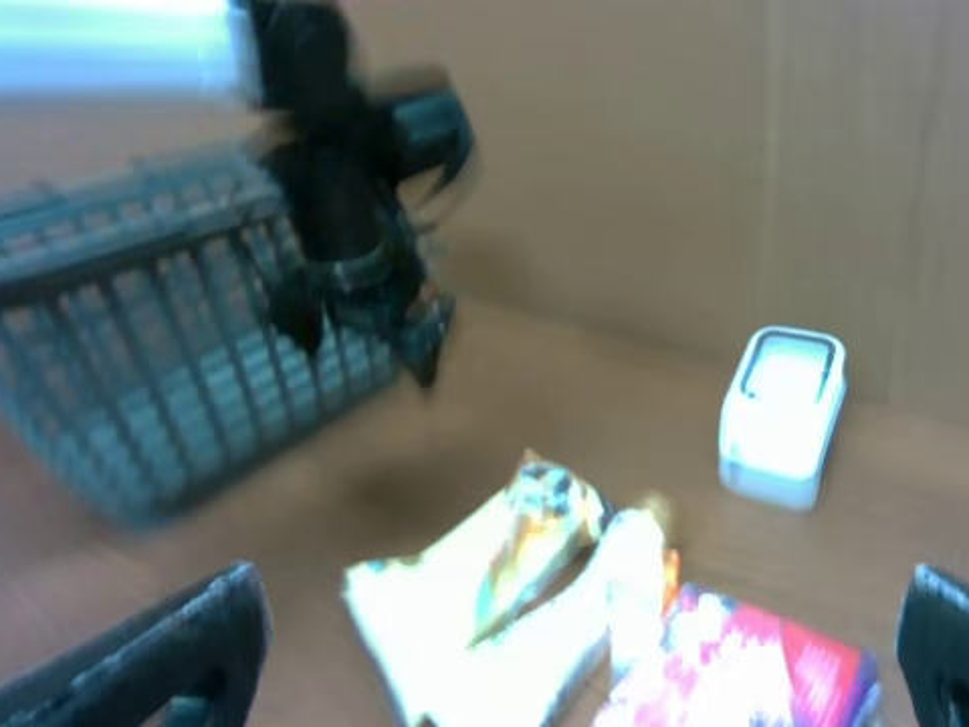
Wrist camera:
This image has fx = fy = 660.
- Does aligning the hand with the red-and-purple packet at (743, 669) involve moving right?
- Yes.
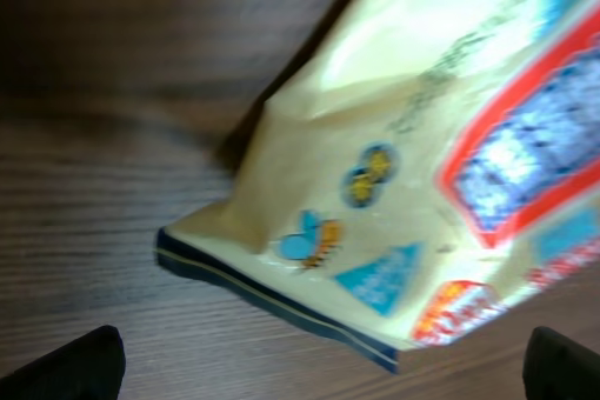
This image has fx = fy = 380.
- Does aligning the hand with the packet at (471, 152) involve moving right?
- Yes.
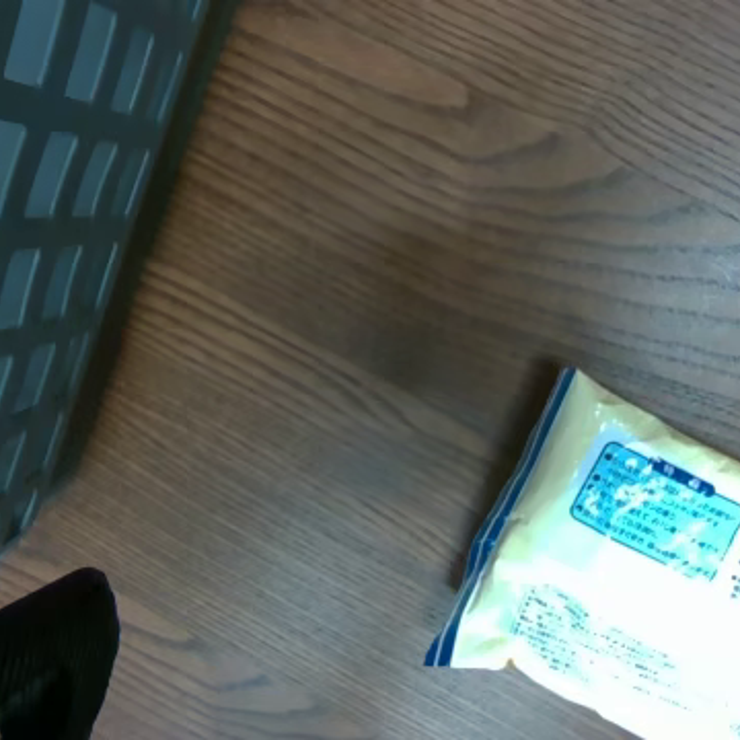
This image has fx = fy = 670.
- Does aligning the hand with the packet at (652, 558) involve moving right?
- Yes.
